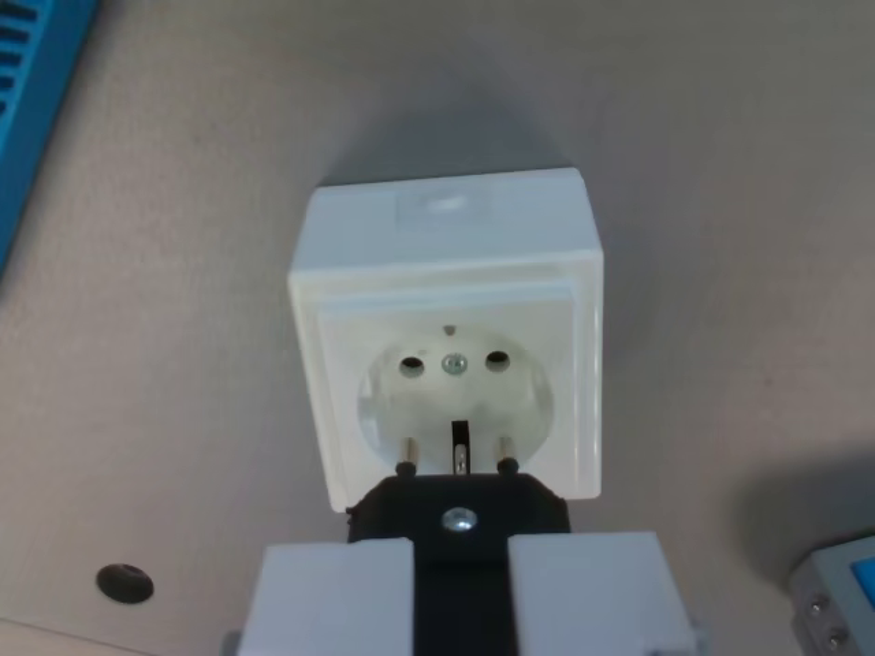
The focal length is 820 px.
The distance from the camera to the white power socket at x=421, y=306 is 16 cm.
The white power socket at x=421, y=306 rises 5 cm from the table.
